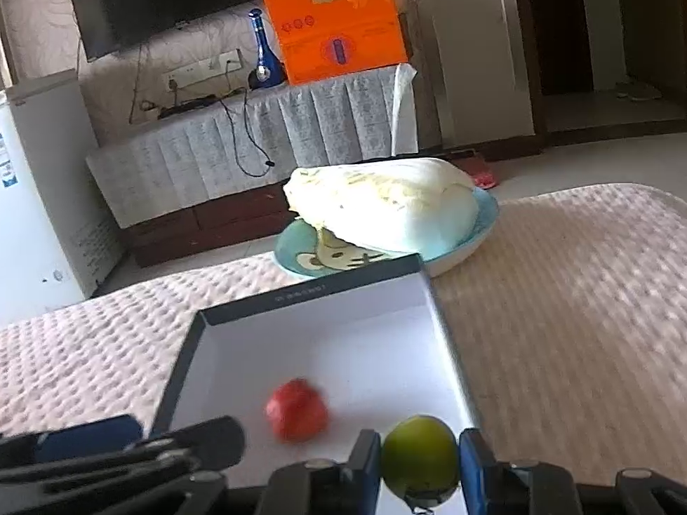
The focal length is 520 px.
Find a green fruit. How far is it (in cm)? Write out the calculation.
Pixel: (421, 447)
Opposite edges: (418, 415), (422, 508)
Size in the image = √((422 - 418)² + (508 - 415)²) = 93 px
Real size ≈ 2.6 cm
Depth = focal length × real size / size in the image = 520 × 2.6 / 93 = 14.5 cm
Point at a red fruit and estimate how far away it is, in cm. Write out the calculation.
Pixel: (296, 410)
Opposite edges: (283, 385), (309, 438)
Size in the image = √((309 - 283)² + (438 - 385)²) = 59 px
Real size ≈ 3.4 cm
Depth = focal length × real size / size in the image = 520 × 3.4 / 59 = 30.0 cm
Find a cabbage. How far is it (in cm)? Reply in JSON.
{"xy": [401, 204], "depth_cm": 40.4}
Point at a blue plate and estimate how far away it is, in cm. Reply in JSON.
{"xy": [308, 251], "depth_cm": 49.4}
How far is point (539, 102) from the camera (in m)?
2.042
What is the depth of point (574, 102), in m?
2.789
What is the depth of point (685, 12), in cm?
204.0
